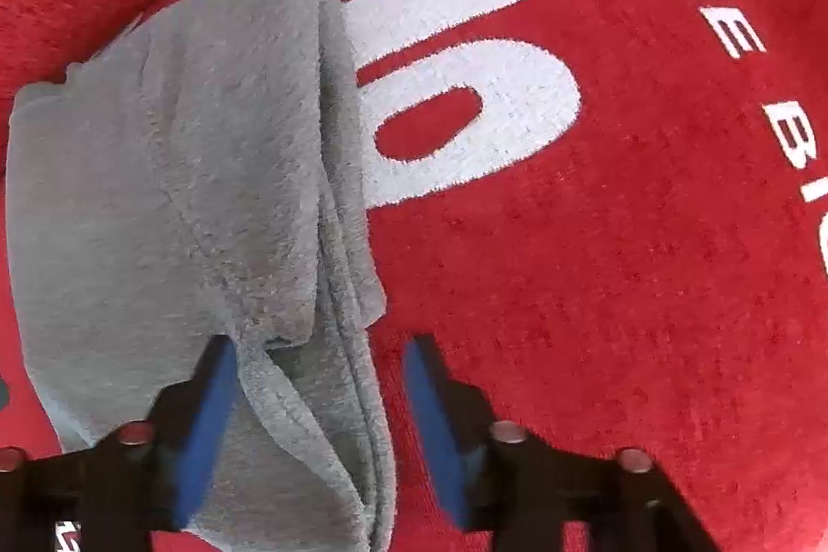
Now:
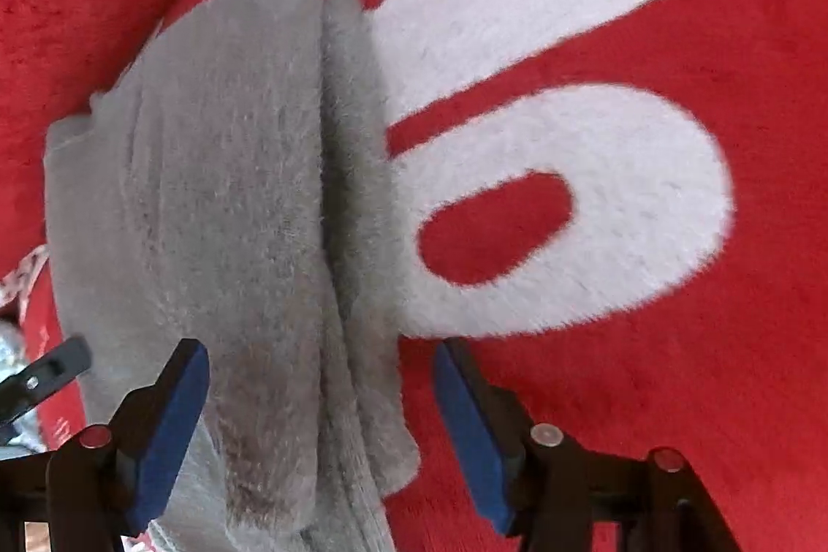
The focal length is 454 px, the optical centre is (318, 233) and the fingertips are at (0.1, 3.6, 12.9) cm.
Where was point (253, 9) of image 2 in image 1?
out of view
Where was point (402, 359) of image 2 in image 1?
[369, 229]
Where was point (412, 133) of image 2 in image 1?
[372, 72]
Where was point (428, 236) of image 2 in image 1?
[383, 134]
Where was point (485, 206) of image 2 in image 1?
[423, 111]
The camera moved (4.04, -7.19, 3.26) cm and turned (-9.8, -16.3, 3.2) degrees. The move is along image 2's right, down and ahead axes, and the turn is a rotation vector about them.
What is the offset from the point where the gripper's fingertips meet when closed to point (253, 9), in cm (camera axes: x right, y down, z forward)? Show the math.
In image 1: out of view, so can't triangulate
Estimated depth ≈ 12.2 cm
Right of the camera ≈ -1.9 cm
Down from the camera ≈ -6.6 cm
From the fingertips = (right, down, depth) - fingertips = (-1.9, -6.6, 12.2) - (0.1, 3.6, 12.9) = (-2.0, -10.2, -0.7) cm
Would closing now pinch that exact spot? no
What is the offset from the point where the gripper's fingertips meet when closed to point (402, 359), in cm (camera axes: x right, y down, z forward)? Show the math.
In image 1: (369, 229)
Lens distortion: small
Without the rotation = (369, 229) rotated by (9.8, 16.3, -3.2) degrees = (508, 140)
Shift in y = 140 - 359 = -219 px
Pixels from centre = 140 - 233 = -93 px
Depth = (focal length * move down - pixels from centre * move ahead) / shift = (454 * (-7.19) - (-93) * 3.26) / (-219) = (-3264.26 - (-303.18)) / (-219) = -2961.08 / (-219) = 13.5 cm
Right of the camera ≈ 2.6 cm
Down from the camera ≈ 3.9 cm
From the fingertips = (right, down, depth) - fingertips = (2.6, 3.9, 13.5) - (0.1, 3.6, 12.9) = (2.5, 0.3, 0.6) cm
Would closing now pinch that exact spot? maybe
